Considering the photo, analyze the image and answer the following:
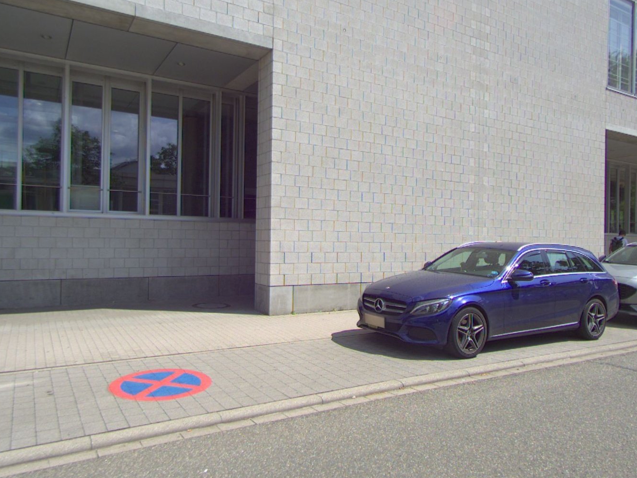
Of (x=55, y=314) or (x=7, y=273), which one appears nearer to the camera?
(x=55, y=314)

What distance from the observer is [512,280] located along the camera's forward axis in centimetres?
661

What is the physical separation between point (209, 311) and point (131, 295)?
2502 mm

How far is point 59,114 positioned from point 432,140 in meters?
7.92

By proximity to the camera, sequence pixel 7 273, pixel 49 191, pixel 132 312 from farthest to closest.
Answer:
pixel 49 191
pixel 7 273
pixel 132 312

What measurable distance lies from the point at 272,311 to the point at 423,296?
10.9ft

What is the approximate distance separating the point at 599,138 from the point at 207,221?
39.5ft

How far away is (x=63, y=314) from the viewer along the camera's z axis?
24.6ft

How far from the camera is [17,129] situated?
8968 millimetres

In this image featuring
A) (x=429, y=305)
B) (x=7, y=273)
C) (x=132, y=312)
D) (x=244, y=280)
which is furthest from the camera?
(x=244, y=280)

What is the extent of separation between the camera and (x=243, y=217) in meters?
11.1

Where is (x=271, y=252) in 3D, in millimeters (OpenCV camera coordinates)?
(-867, 247, 8644)

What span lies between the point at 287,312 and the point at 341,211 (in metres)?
2.31

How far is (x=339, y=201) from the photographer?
31.0ft

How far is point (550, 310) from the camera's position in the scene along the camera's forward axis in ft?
23.2

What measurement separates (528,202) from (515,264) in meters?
6.89

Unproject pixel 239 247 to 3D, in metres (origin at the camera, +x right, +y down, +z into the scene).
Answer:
(-1.89, 0.19, 11.09)

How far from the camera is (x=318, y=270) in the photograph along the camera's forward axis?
30.1 feet

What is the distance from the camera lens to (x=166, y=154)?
18275mm

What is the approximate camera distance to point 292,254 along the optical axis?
8866mm

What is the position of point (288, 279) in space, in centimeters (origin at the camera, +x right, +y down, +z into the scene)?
(-57, 73, 883)

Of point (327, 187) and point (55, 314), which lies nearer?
point (55, 314)

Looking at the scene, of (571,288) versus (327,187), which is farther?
(327,187)
